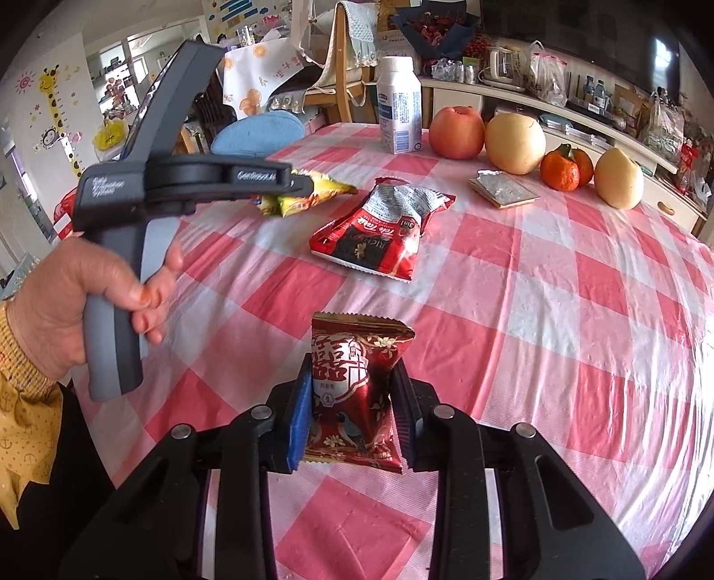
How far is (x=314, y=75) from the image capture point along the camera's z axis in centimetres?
106.1

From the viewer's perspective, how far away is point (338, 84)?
101.2 centimetres

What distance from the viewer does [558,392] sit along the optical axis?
11.1 centimetres

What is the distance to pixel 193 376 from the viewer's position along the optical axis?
0.468 ft

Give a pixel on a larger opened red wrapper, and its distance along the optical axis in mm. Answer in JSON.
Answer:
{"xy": [379, 232], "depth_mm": 190}

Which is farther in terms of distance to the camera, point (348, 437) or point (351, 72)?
point (351, 72)

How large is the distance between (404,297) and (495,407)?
0.08 m

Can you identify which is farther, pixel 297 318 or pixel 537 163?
pixel 537 163

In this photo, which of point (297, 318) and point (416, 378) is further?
point (297, 318)

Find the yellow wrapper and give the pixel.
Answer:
(317, 192)

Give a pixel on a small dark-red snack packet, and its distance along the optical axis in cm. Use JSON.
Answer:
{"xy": [353, 370], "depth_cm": 10.1}

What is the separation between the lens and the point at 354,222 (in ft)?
0.63

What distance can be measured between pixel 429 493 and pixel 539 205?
0.27 meters

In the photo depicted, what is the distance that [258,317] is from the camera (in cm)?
16.8

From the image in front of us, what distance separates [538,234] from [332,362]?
0.20 m

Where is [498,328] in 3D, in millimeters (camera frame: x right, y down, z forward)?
(84, 21, 143)

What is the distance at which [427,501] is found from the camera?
3.58 inches

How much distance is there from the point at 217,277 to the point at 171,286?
0.183 ft

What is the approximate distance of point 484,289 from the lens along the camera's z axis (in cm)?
16.3

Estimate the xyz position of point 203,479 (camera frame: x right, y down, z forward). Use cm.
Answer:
(-4.3, 5.4, 5.7)
